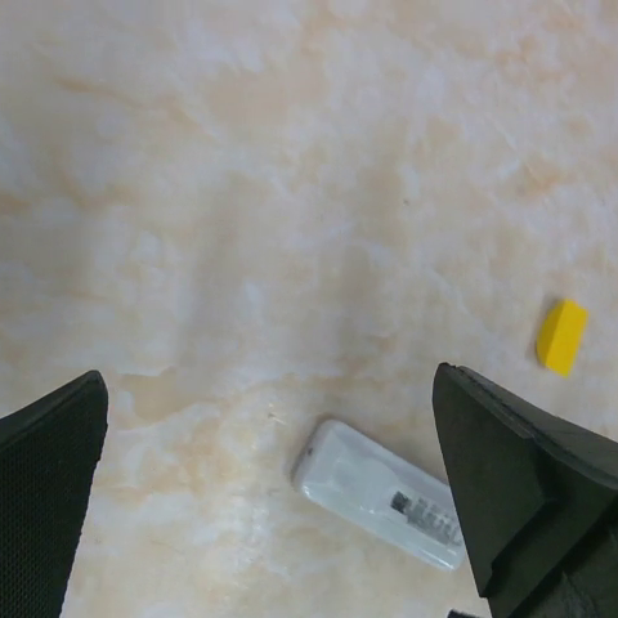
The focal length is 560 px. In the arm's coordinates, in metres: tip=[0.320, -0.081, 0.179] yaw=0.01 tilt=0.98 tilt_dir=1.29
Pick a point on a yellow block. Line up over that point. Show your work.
Yellow block: pixel (567, 321)
Spot straight below the gripper: (156, 357)
Gap right in the picture ~ 0.290 m
Gap up in the picture ~ 0.025 m
Picture right, in the arm's axes = (cos(yaw), sin(yaw)) = (cos(0.01), sin(0.01)) = (1.000, 0.010)
Picture up, in the arm's axes = (-sin(yaw), cos(yaw)) = (-0.010, 1.000)
Move = gap right * picture right + gap up * picture up = 0.290 * (1.000, 0.010) + 0.025 * (-0.010, 1.000) = (0.290, 0.028) m
Target = tip + move = (0.320, -0.081) + (0.290, 0.028) = (0.610, -0.053) m
Distance to move = sqrt(0.290**2 + 0.028**2) = 0.291 m
Lined up to begin with (within 0.02 m)? 0.291 >= 0.02, so no
